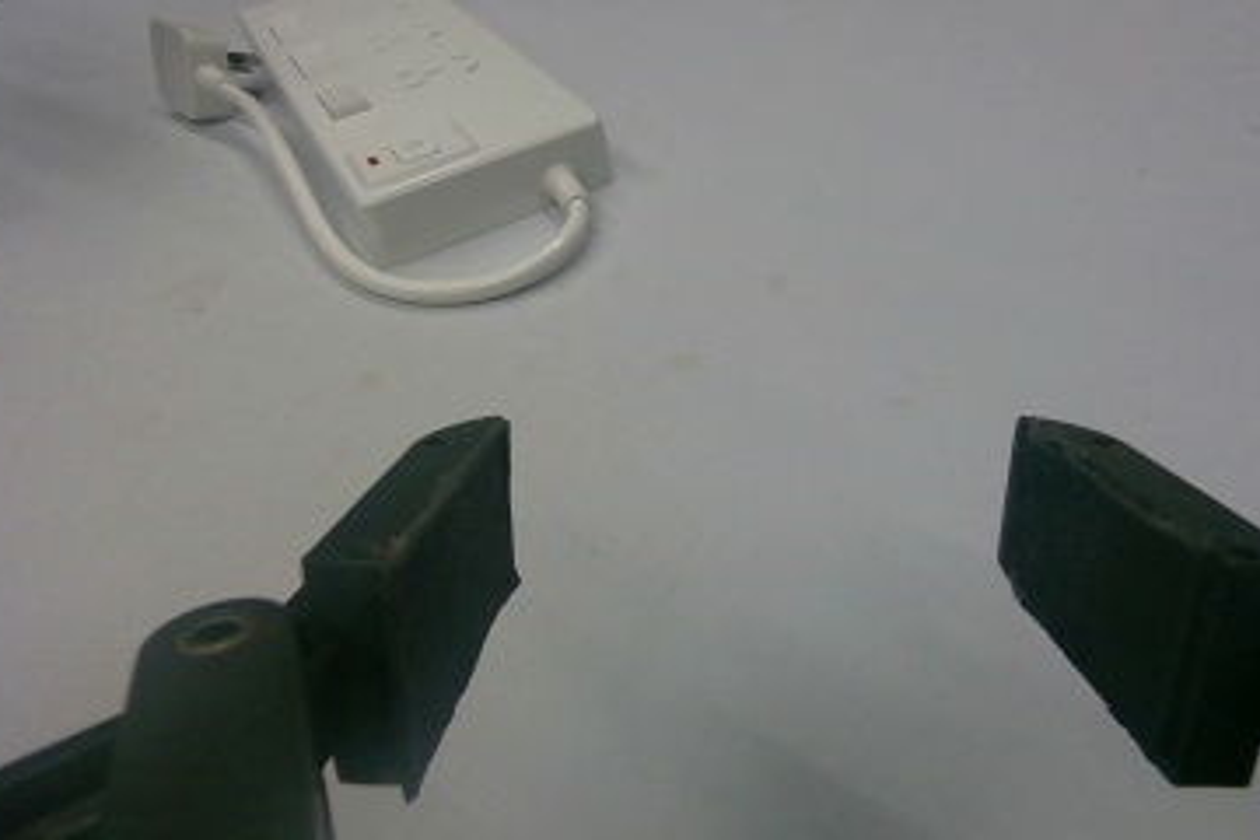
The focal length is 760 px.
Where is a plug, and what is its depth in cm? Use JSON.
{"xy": [187, 47], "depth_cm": 30.8}
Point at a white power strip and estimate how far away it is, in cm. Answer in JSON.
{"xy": [435, 124], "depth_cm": 26.5}
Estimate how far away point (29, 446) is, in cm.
19.9
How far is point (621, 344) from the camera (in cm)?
21.0
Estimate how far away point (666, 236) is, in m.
0.244
